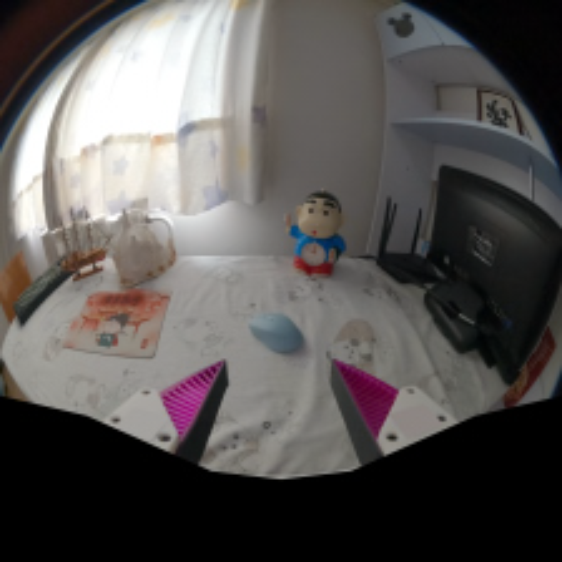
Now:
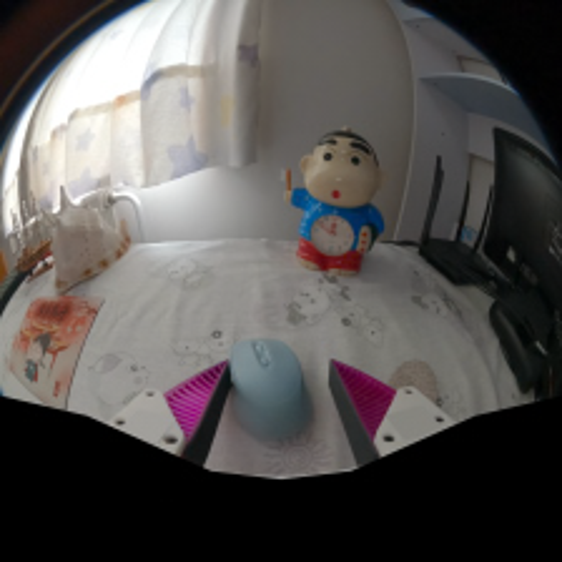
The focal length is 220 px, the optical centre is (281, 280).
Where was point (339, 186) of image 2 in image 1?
[317, 228]
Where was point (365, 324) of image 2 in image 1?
[330, 301]
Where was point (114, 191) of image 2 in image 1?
[150, 213]
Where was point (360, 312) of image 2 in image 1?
[328, 295]
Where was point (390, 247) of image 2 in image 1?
[355, 260]
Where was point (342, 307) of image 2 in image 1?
[318, 293]
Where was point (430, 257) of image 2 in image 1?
[384, 265]
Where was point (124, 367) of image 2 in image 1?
[200, 323]
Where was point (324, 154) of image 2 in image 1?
[309, 209]
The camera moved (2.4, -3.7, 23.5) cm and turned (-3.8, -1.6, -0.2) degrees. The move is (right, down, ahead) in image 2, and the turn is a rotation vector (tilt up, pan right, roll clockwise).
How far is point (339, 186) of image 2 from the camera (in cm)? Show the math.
Same point in image 1: (317, 228)
Lens distortion: too large to triangulate
Depth ≈ 24.8 cm
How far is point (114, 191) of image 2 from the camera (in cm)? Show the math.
Same point in image 1: (150, 213)
Lens distortion: too large to triangulate
Depth ≈ 48.7 cm
